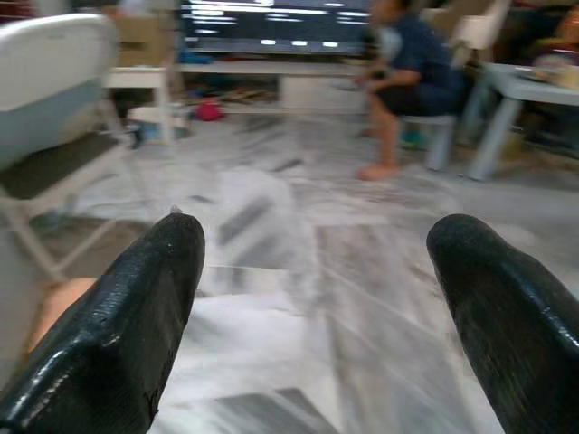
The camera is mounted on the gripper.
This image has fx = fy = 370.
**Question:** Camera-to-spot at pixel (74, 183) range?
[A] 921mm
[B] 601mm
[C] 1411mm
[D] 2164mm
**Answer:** A

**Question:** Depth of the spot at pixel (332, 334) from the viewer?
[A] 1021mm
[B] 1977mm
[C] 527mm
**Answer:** A

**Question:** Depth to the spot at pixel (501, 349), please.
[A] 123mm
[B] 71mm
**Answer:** B

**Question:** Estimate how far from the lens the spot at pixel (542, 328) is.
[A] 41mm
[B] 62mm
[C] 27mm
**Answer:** B

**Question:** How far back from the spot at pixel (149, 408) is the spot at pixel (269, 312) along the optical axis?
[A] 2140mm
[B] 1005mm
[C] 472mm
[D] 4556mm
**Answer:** B

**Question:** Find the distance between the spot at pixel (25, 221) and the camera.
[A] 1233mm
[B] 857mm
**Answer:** B

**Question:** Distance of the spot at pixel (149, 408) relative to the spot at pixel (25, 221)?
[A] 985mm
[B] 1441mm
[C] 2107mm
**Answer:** A

